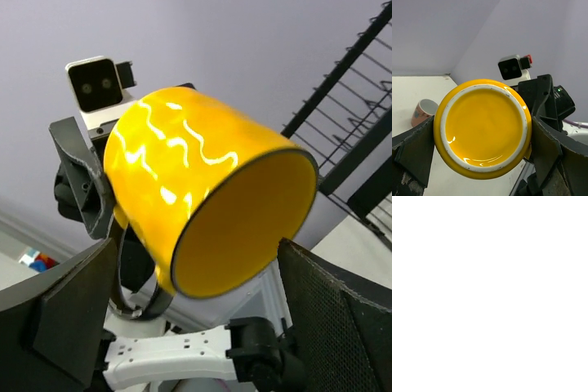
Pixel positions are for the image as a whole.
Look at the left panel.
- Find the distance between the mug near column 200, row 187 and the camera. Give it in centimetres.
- around 12.7 cm
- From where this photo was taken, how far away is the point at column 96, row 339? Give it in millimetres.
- around 124 mm
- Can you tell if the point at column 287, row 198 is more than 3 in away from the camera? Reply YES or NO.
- YES
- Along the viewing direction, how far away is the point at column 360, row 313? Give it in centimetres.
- around 7.4 cm
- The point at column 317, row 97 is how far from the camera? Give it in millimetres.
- around 480 mm
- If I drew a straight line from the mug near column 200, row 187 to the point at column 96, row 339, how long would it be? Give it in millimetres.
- around 72 mm
